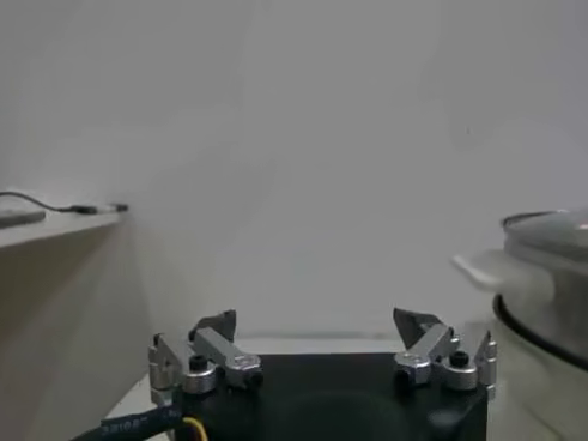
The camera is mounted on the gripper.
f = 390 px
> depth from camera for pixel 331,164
about 61.2 centimetres
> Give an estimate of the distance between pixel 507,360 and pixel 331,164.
about 39.8 centimetres
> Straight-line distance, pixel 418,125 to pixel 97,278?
about 58.0 centimetres
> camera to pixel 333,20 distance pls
about 58.6 centimetres
